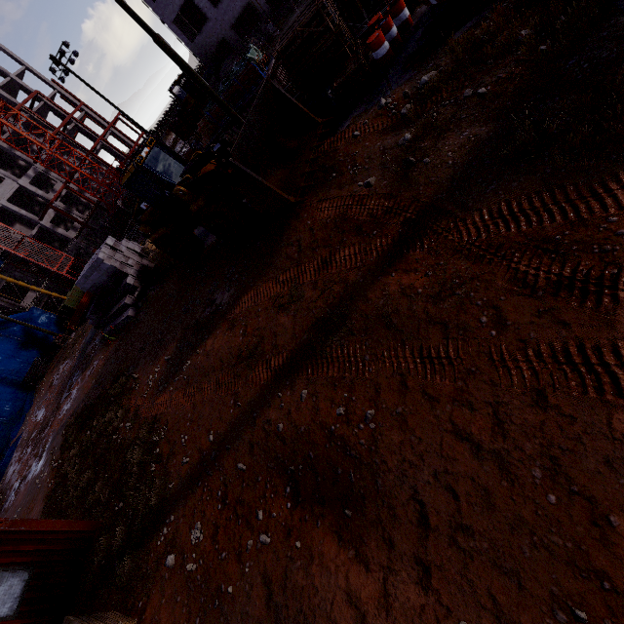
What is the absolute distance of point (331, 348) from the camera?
6539 millimetres

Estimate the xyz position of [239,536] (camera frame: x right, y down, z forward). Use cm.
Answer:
(-144, 444, 616)

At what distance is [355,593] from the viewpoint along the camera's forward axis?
4180mm

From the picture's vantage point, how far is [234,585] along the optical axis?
18.5 ft

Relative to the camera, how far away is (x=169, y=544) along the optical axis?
289 inches

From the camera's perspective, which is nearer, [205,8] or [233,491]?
[233,491]

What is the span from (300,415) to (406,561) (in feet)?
9.52

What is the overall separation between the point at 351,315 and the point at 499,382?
3.03 meters

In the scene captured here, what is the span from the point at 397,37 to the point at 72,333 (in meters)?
35.7

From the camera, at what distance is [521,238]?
16.2 feet

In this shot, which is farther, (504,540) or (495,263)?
(495,263)

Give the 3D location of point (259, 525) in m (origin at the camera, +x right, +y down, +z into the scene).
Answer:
(-0.99, 4.06, 5.95)

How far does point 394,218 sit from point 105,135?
2447 inches

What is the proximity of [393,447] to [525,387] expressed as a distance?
6.63ft

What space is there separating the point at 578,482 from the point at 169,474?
8959 mm

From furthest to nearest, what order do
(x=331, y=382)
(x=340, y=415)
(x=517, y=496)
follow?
(x=331, y=382)
(x=340, y=415)
(x=517, y=496)

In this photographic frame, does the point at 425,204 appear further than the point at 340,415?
Yes

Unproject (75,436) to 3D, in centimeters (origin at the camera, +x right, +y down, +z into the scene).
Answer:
(-1187, 624, 1566)

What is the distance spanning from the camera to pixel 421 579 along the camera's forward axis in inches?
151

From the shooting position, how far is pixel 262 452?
6715mm

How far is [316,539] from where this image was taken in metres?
5.06

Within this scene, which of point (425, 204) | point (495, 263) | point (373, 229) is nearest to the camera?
point (495, 263)

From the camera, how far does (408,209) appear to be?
691cm
